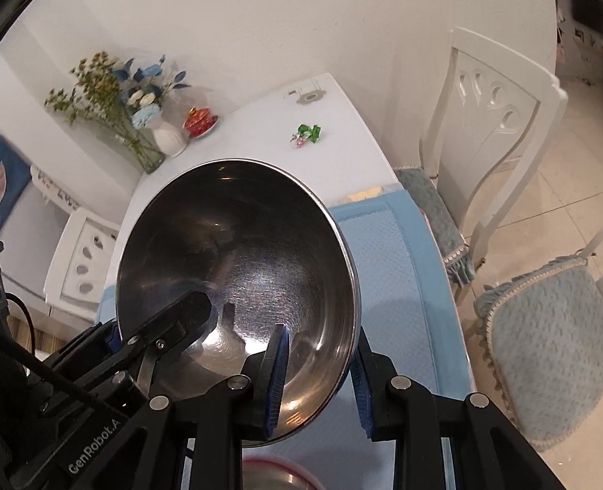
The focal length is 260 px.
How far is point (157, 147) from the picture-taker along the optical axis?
80.3cm

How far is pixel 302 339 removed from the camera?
13.1 centimetres

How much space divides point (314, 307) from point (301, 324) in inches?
0.58

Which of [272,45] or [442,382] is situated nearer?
[442,382]

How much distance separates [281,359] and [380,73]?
3.127 ft

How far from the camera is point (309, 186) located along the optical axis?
0.452 meters

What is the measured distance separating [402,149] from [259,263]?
3.501ft

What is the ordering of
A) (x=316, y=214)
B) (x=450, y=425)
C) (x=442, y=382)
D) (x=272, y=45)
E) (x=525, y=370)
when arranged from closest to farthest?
(x=450, y=425) < (x=316, y=214) < (x=442, y=382) < (x=525, y=370) < (x=272, y=45)

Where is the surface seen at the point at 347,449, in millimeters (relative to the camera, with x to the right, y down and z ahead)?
(47, 218, 214)

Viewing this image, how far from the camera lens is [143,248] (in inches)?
4.71

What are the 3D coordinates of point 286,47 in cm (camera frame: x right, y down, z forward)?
(-5.4, -62.5, 65.1)

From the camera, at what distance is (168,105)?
2.351 feet

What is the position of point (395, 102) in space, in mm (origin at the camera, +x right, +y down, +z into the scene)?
(341, -542, 834)

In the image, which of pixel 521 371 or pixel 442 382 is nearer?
pixel 442 382

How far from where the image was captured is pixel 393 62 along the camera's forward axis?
0.698m

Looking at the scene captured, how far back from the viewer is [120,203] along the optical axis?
32.00 inches

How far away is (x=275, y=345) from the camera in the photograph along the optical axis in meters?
0.098

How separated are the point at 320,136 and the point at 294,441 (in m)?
0.543

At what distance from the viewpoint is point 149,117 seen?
0.640 m

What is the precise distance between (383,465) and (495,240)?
1144 mm

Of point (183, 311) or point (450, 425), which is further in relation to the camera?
point (183, 311)

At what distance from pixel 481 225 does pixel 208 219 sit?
0.549 m

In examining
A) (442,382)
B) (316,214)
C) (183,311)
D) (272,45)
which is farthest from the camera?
(272,45)
